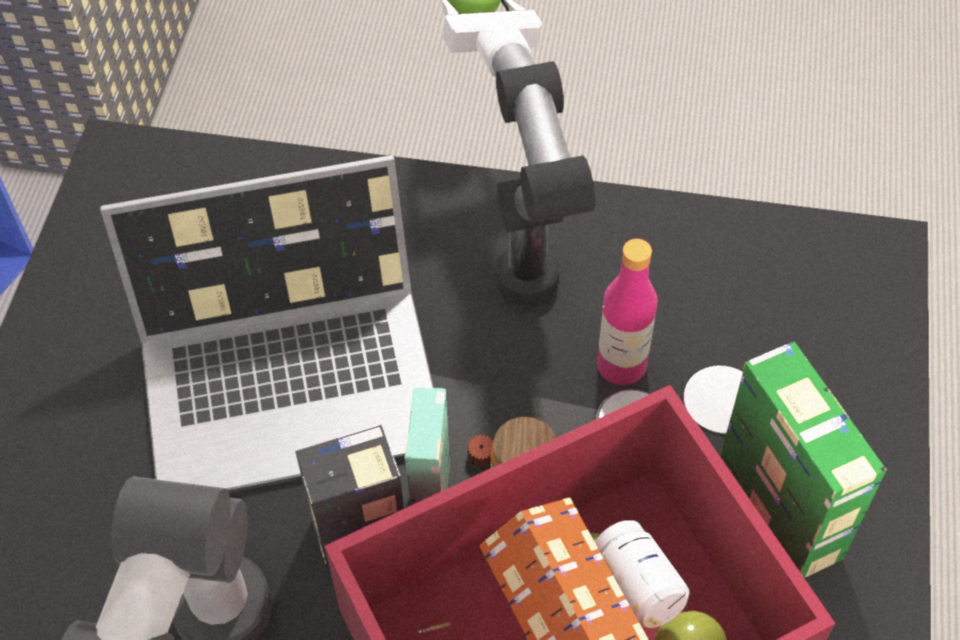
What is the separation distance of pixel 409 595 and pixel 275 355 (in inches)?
13.78

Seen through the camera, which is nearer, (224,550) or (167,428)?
(224,550)

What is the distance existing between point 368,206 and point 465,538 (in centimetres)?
41.0

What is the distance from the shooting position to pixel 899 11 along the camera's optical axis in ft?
10.42

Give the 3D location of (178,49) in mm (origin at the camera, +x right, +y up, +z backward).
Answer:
(-660, 592, -3117)

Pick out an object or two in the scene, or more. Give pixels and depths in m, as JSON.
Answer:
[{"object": "gear", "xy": [480, 451], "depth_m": 1.635}, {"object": "coaster", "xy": [712, 397], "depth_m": 1.692}]

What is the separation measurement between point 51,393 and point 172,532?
19.61 inches

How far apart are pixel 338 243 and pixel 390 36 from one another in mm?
1549

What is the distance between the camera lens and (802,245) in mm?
1820

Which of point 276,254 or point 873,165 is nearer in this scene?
point 276,254

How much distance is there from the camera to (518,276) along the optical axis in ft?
5.74

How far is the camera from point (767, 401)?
145.7 cm

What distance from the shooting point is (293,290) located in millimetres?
1729

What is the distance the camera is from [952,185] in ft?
9.51

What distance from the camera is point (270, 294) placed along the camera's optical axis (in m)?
1.73

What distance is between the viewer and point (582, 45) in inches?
123.14

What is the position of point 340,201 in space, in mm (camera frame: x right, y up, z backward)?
(-162, 138, -1657)
